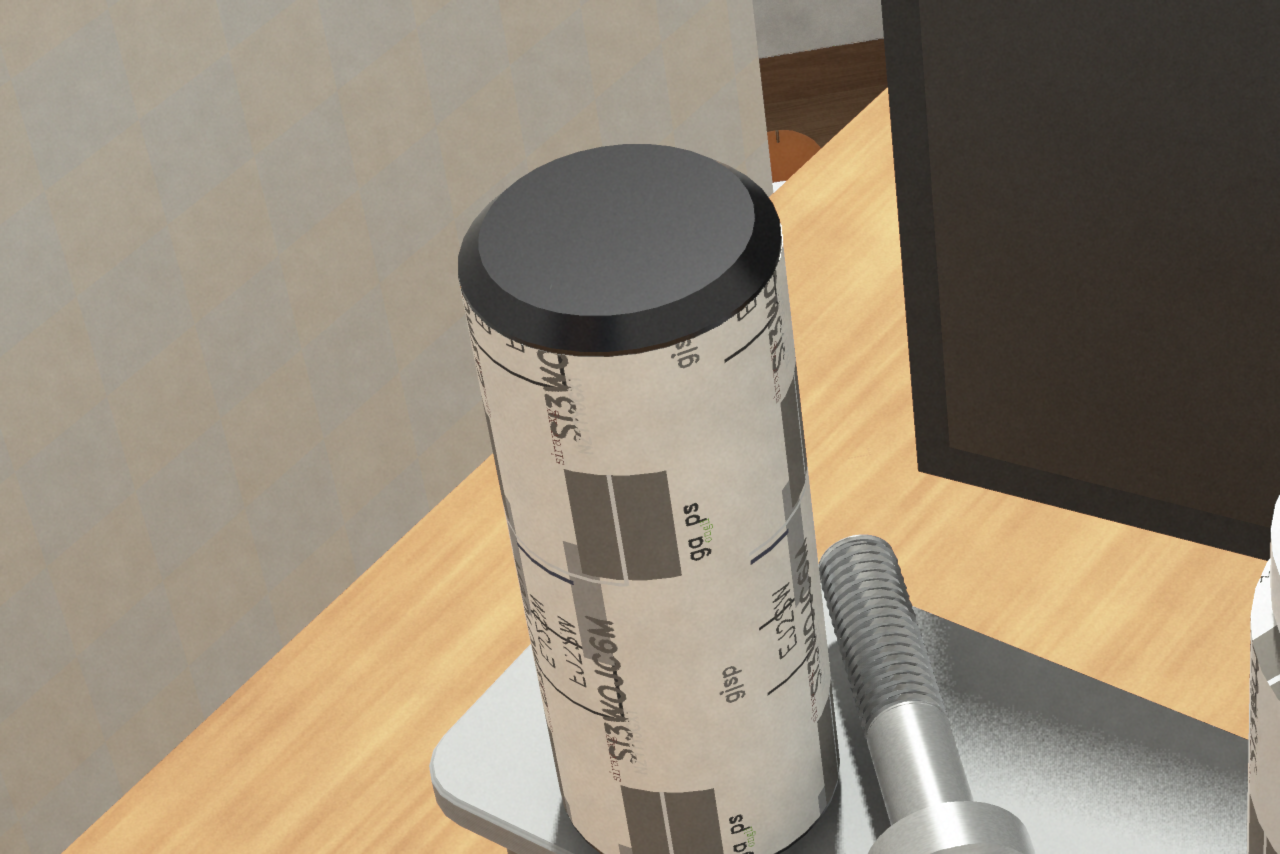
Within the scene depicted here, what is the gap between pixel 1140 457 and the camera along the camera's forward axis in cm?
70.0

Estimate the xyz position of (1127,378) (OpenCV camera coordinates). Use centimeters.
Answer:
(10.7, -1.1, 68.7)

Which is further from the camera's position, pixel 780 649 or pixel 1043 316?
pixel 1043 316

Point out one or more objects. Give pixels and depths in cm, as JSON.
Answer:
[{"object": "can", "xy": [657, 496], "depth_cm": 50.7}]

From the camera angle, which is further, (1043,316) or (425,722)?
(425,722)

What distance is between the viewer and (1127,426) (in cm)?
69.6

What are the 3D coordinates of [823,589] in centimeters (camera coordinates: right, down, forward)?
(3.6, 3.2, 60.8)

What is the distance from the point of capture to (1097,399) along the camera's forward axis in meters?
0.695

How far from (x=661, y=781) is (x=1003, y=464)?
0.197 metres

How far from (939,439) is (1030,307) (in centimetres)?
5.3

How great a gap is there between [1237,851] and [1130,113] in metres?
0.160

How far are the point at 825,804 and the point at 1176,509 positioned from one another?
16.4cm

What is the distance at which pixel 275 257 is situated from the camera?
3.995 ft

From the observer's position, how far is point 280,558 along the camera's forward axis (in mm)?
1286

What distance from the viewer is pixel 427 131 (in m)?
1.269

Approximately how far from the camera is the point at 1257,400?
67.3 centimetres

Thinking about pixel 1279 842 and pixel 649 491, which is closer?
pixel 1279 842

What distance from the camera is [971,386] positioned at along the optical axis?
71.1 cm
